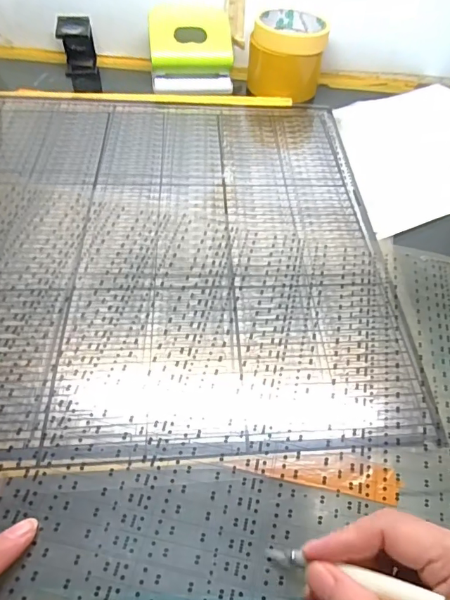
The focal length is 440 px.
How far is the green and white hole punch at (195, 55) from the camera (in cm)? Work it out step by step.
Endpoints: (190, 6), (190, 94)
Physical size: about 10.7 cm
Size in the image = 94 - 6 = 88 px
Depth = focal length * physical size / size in the image = 440 * 10.7 / 88 = 53.5 cm
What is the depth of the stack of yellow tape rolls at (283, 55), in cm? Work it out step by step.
Endpoints: (292, 9), (293, 103)
Physical size: about 11.7 cm
Size in the image = sqrt((293 - 292)^2 + (103 - 9)^2) = 94 px
Depth = focal length * physical size / size in the image = 440 * 11.7 / 94 = 54.8 cm
